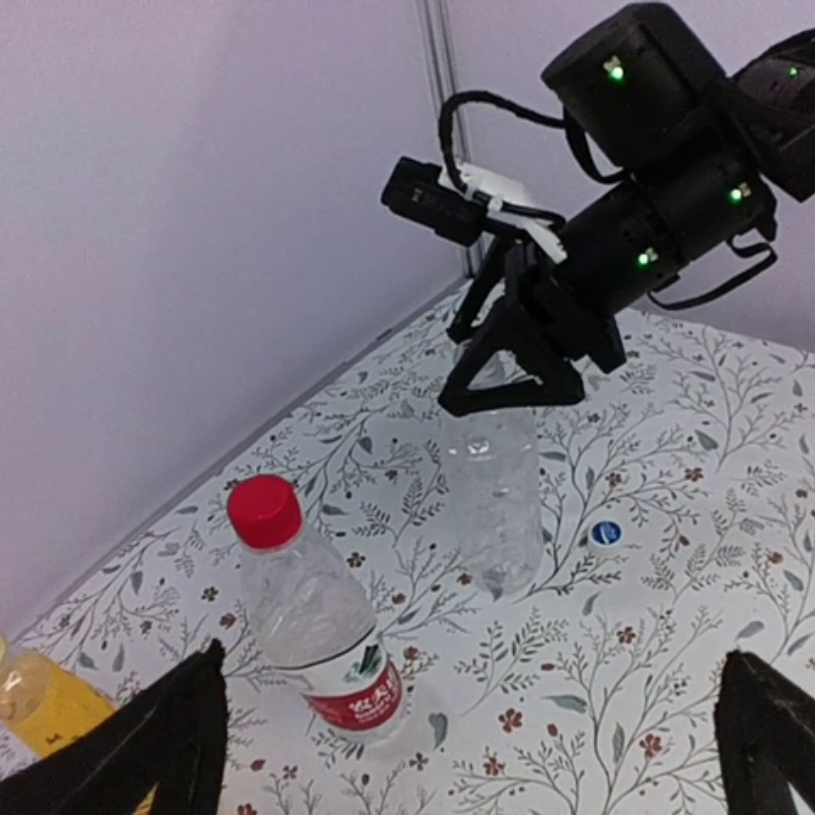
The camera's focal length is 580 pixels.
Need the left-right offset of the blue-white cap at x=605, y=535 wrt the fingertips.
A. 11 cm left
B. 11 cm right
B.
What move in the plane at right angles to the fingers makes the tool tip face the red label head-on?
A. 6 cm left, 21 cm down
B. 6 cm right, 21 cm up
C. 6 cm left, 21 cm up
D. 6 cm right, 21 cm down
A.
how far sideways is the red cap at x=262, y=508 from the tool tip
A. 9 cm right
B. 9 cm left
B.
I need the offset from my fingertips to the yellow bottle along my own left/right, up/down and forward/back axes.
A. 22 cm left, 14 cm up, 6 cm forward
B. 22 cm left, 14 cm down, 6 cm forward
C. 22 cm right, 14 cm up, 6 cm forward
D. 22 cm right, 14 cm down, 6 cm forward
B.
Along the tool's pointing axis, how far past the tip is the red cap at x=262, y=508?
A. 6 cm
B. 13 cm
C. 51 cm
D. 25 cm
B.
